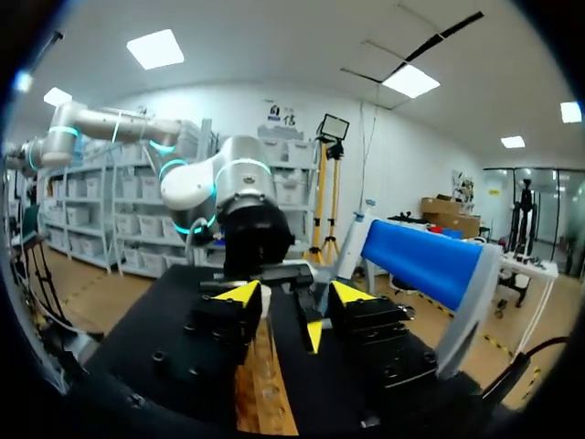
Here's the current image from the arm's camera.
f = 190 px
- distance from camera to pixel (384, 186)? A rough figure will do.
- ~2.7 m
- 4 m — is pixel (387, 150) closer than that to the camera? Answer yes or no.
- Yes
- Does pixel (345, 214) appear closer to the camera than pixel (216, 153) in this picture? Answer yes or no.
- No
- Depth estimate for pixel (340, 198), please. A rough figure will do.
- ~2.5 m
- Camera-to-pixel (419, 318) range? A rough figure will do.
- ~1.4 m
